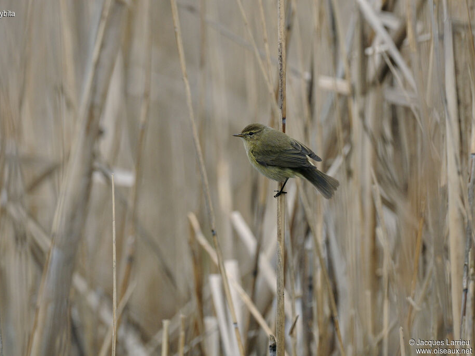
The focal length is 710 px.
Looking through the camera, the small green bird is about 62.6 cm away.
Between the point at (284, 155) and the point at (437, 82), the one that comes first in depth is the point at (437, 82).
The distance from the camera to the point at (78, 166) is 64.2 cm.
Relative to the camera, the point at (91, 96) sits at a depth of 64.5 cm.
